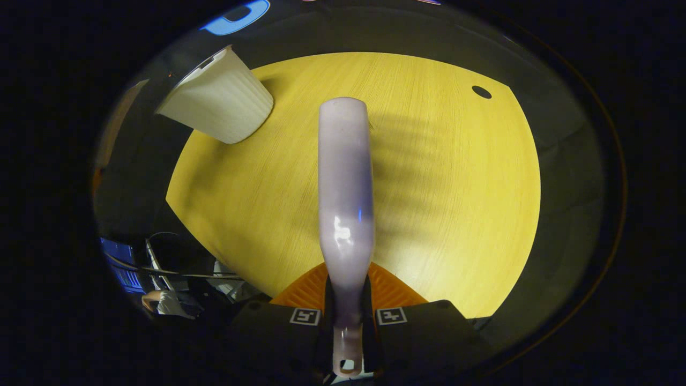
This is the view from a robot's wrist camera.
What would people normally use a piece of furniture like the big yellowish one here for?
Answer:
It gives people a flat surface to work at or put things on.
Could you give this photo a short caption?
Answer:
Gripper holding a pale purple object over a table
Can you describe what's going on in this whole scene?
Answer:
A gripper with orange and black parts is holding a smooth, pale purple object above a light wooden table. A whitish tapered container stands near one edge of the table. The view is through a round fisheye lens, with dark surroundings and some clutter off to the left.
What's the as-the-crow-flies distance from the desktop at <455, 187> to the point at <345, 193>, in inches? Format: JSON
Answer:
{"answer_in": 8.2}
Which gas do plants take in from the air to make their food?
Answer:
Carbon dioxide
